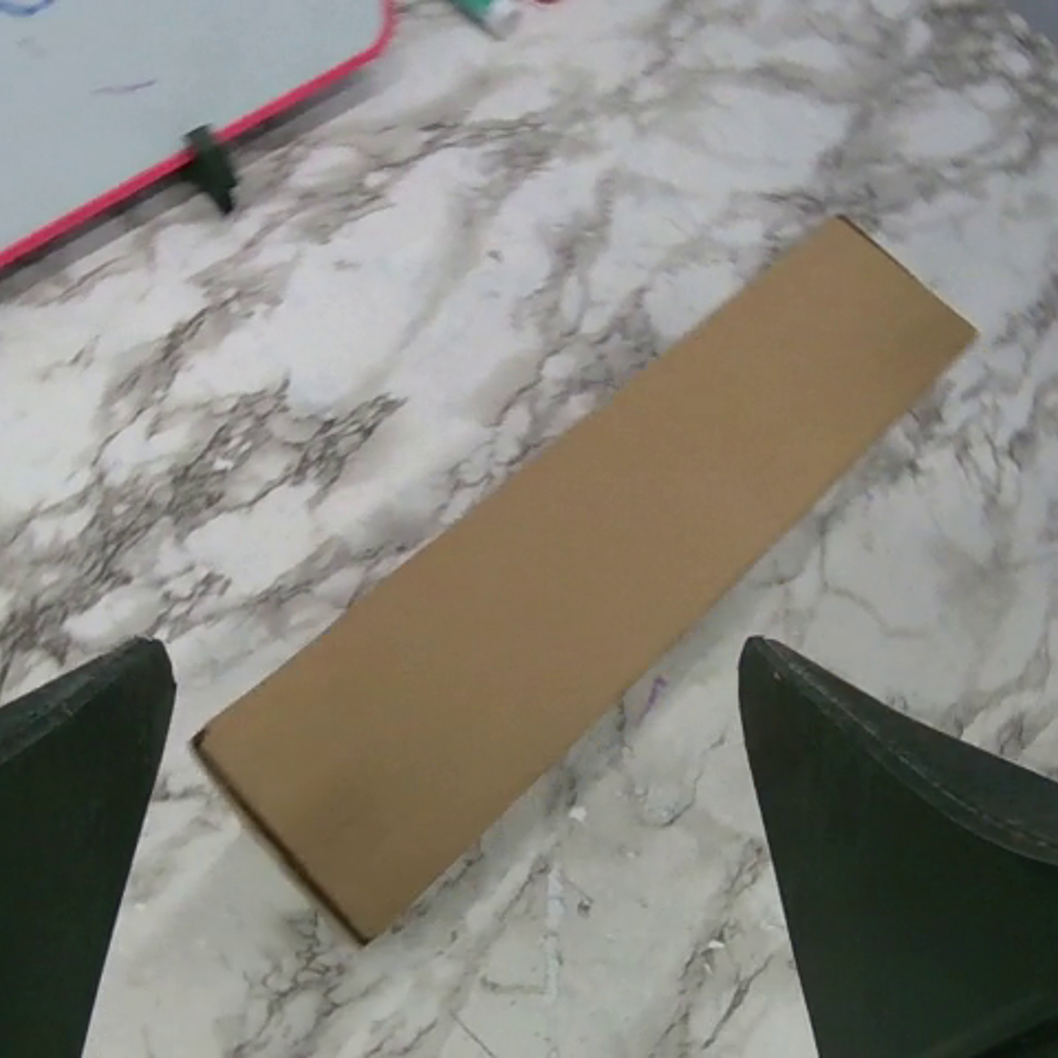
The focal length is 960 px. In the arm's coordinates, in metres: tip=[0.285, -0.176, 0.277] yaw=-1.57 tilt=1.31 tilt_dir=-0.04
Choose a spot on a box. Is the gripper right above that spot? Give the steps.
Box: pixel (382, 748)
Where the gripper would land: (403, 767)
Error right in the picture: about -0.005 m
Error up in the picture: about 0.004 m
Picture right, in the arm's axes = (cos(yaw), sin(yaw)) = (cos(-1.57), sin(-1.57)) = (0.001, -1.000)
Picture up, in the arm's axes = (-sin(yaw), cos(yaw)) = (1.000, 0.001)
Move = error right * picture right + error up * picture up = -0.005 * (0.001, -1.000) + 0.004 * (1.000, 0.001) = (0.004, 0.005) m
New position = tip + move = (0.285, -0.176) + (0.004, 0.005) = (0.289, -0.171) m
Length of the move = sqrt(0.004^2 + 0.005^2) = 0.006 m
Lined up (within 0.02 m)? 0.006 < 0.02, so yes
